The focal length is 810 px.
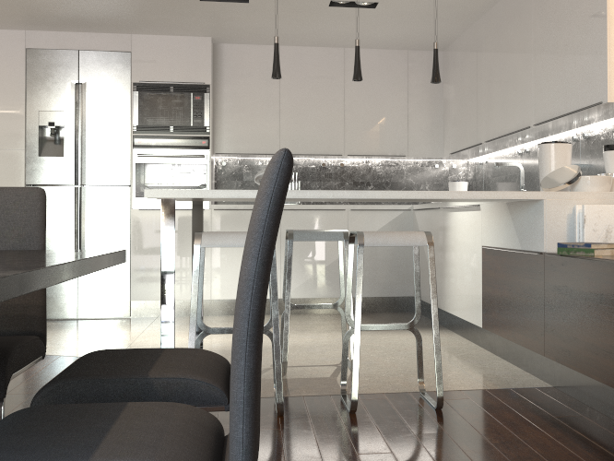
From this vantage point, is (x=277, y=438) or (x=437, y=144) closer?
(x=277, y=438)

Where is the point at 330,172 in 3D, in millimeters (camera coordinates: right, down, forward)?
(236, -570, 8007)

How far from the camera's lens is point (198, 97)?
7346 mm

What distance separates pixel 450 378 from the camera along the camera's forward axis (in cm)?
433

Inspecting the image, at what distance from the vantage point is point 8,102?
23.7ft

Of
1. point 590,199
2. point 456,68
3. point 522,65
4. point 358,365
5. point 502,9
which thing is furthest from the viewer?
point 456,68

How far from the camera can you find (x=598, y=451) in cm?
291

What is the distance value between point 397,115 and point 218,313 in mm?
2503

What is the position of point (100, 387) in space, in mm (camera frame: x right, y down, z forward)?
(-471, 361, 1938)

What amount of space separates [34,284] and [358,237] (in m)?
2.20

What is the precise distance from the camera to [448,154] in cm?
755

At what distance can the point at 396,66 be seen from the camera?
7.71 m

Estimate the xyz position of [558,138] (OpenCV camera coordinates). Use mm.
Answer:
(1791, -654, 5631)

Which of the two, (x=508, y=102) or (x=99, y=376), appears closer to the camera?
(x=99, y=376)

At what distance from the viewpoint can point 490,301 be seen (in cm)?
503

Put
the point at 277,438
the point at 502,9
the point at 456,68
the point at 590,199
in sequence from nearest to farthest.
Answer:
the point at 277,438 → the point at 590,199 → the point at 502,9 → the point at 456,68

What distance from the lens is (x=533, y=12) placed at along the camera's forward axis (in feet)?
17.1

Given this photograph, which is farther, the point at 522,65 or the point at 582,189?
the point at 522,65

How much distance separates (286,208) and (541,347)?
3652mm

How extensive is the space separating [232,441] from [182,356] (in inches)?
37.4

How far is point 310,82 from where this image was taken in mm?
7654

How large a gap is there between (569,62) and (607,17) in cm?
53

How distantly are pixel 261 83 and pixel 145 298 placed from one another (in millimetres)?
2223
